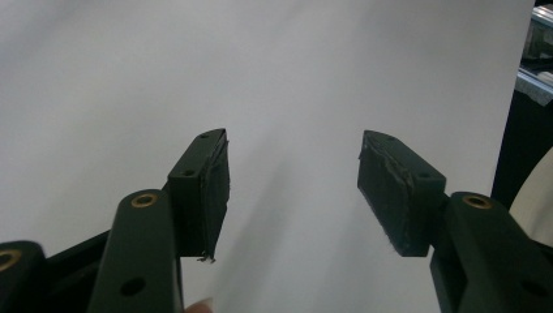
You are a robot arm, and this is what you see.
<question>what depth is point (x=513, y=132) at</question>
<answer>About 32.3 cm</answer>
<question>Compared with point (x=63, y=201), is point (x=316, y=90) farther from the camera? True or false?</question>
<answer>True</answer>
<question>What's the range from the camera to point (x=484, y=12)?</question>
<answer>About 24.9 cm</answer>
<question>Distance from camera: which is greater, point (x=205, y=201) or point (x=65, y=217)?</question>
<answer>Point (x=65, y=217)</answer>
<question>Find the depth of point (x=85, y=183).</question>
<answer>About 15.3 cm</answer>
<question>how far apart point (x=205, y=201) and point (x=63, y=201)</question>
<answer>About 11.4 cm</answer>
